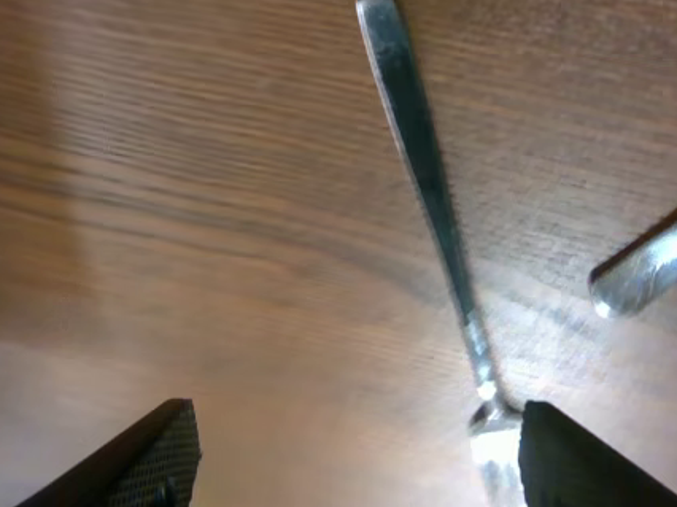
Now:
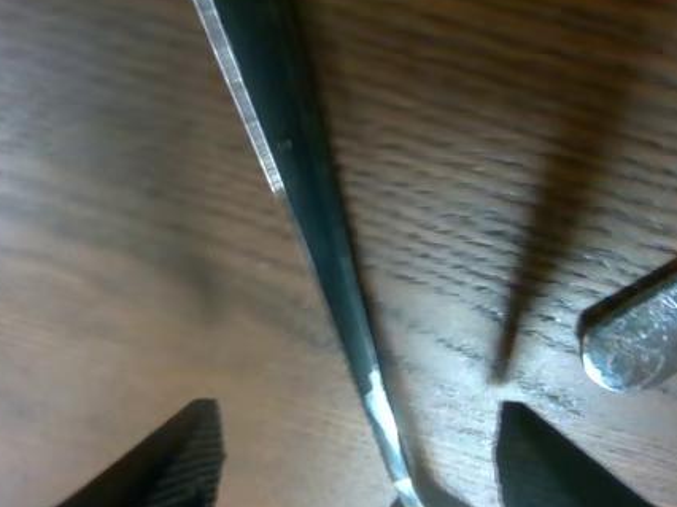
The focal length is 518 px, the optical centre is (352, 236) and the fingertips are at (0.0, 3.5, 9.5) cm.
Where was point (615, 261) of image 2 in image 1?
[606, 241]
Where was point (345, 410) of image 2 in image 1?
[444, 348]
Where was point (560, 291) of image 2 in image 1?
[577, 261]
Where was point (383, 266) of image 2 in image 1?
[473, 250]
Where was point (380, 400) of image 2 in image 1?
[473, 331]
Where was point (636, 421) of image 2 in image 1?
[628, 342]
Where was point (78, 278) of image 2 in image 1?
[281, 267]
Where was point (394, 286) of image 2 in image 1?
[479, 262]
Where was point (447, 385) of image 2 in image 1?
[510, 325]
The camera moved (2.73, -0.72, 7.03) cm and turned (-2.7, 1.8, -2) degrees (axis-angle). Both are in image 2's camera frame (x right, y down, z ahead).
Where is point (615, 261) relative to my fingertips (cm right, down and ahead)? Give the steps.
Match in image 1: (606, 241)
Lens distortion: small
Corrected for the turn = (606, 241) rotated by (2.7, -1.8, 2) degrees = (586, 225)
Disparity in y = 225 - 261 = -36 px
Pixels from centre = 225 - 236 = -11 px
Depth = (focal length * move down - pixels from centre * move ahead) / disparity = (518 * (-0.72) - (-11) * 7.03) / (-36) = (-372.96 - (-77.33)) / (-36) = -295.63 / (-36) = 8.2 cm
Right of the camera = (x - centre x) * depth / focal length = (615 - 352) * 8.2 / 518 = 4.2 cm
Down from the camera = (y - centre y) * depth / focal length = (261 - 236) * 8.2 / 518 = 0.4 cm
Offset = (right, down, depth) - fingertips = (4.2, 0.4, 8.2) - (0.0, 3.5, 9.5) = (4.2, -3.1, -1.3) cm
If I closed now, would that point be between the fingertips? no
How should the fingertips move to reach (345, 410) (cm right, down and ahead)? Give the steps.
Match in image 1: (444, 348)
Lens distortion: small
Corrected for the turn = (444, 348) rotated by (2.7, -1.8, 2) degrees = (423, 325)
Disparity in y = 325 - 410 = -85 px
Pixels from centre = 325 - 236 = 89 px
Depth = (focal length * move down - pixels from centre * move ahead) / disparity = (518 * (-0.72) - 89 * 7.03) / (-85) = (-372.96 - 625.67) / (-85) = -998.63 / (-85) = 11.7 cm
Right of the camera = (x - centre x) * depth / focal length = (345 - 352) * 11.7 / 518 = -0.2 cm
Down from the camera = (y - centre y) * depth / focal length = (410 - 236) * 11.7 / 518 = 3.9 cm
Offset = (right, down, depth) - fingertips = (-0.2, 3.9, 11.7) - (0.0, 3.5, 9.5) = (-0.2, 0.4, 2.2) cm
If I closed now, would that point be between the fingertips? no
